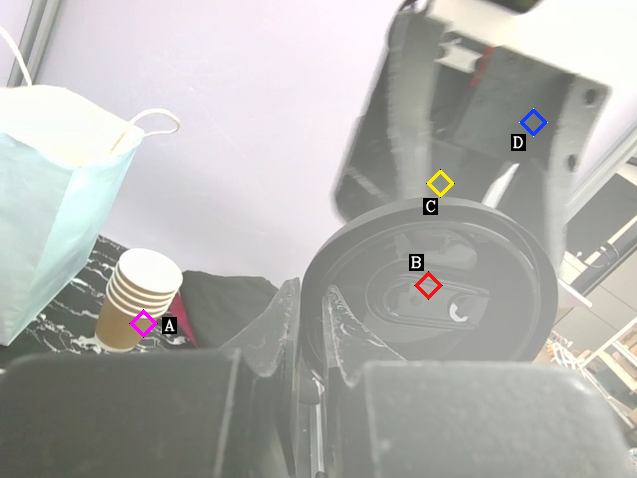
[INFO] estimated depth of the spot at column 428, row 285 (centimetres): 13.5
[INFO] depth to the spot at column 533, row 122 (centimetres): 19.9
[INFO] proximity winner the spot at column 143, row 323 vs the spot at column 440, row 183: spot at column 440, row 183
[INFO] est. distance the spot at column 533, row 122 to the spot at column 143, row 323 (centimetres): 52.6
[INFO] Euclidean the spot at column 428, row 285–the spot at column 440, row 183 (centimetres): 9.5
